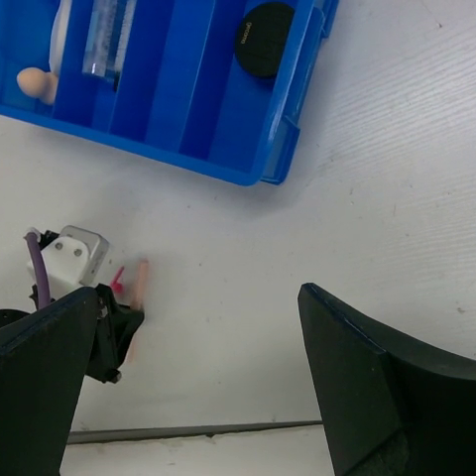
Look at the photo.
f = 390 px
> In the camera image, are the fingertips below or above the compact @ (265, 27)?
Below
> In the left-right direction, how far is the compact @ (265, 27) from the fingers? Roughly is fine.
5 centimeters right
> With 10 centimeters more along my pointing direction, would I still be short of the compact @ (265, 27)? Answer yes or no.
Yes
